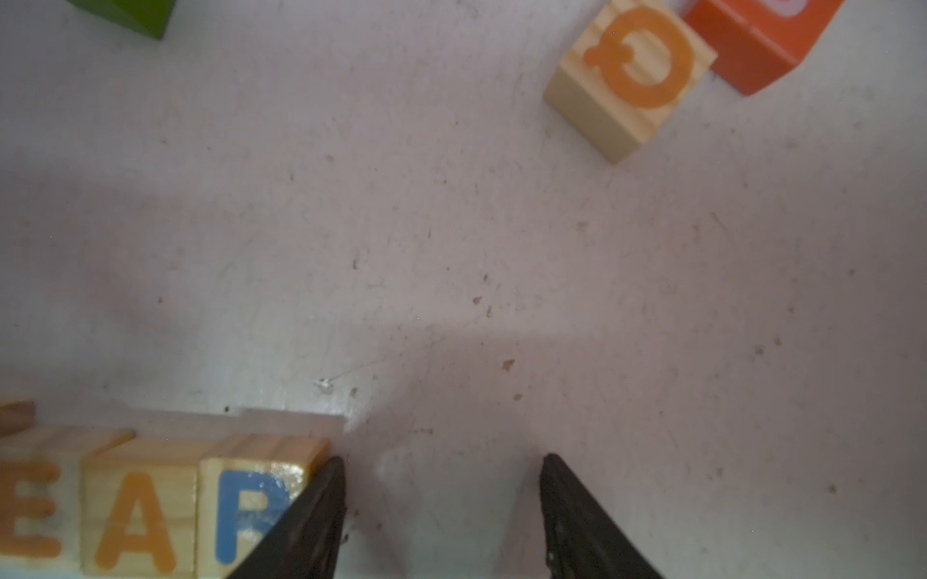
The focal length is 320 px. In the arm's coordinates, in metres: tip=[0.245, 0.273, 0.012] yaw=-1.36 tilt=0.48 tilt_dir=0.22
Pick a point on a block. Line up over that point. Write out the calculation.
Block: at (764, 34)
Spot straight below the gripper: (450, 465)
Gap right in the image ≈ 0.082 m
Gap up in the image ≈ 0.114 m
Image right, in the arm's axes = (cos(yaw), sin(yaw)) = (cos(-1.36), sin(-1.36)) = (0.209, -0.978)
Image up, in the arm's axes = (-sin(yaw), cos(yaw)) = (0.978, 0.209)
Move = gap right × image right + gap up × image up = 0.082 × (0.209, -0.978) + 0.114 × (0.978, 0.209) = (0.129, -0.056) m
Target = tip + move = (0.245, 0.273) + (0.129, -0.056) = (0.374, 0.217) m
Length of the move = √(0.129² + (-0.056)²) = 0.141 m
Lined up to begin with (within 0.02 m)? 0.141 ≥ 0.02, so no
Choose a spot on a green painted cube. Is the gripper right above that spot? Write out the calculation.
Green painted cube: at (136, 20)
Spot straight below the gripper: (450, 465)
Gap right in the image ≈ -0.092 m
Gap up in the image ≈ 0.122 m
Image right, in the arm's axes = (cos(yaw), sin(yaw)) = (cos(-1.36), sin(-1.36)) = (0.209, -0.978)
Image up, in the arm's axes = (-sin(yaw), cos(yaw)) = (0.978, 0.209)
Move = gap right × image right + gap up × image up = -0.092 × (0.209, -0.978) + 0.122 × (0.978, 0.209) = (0.100, 0.115) m
Target = tip + move = (0.245, 0.273) + (0.100, 0.115) = (0.345, 0.388) m
Length of the move = √(0.100² + 0.115²) = 0.152 m
Lined up (within 0.02 m)? 0.152 ≥ 0.02, so no
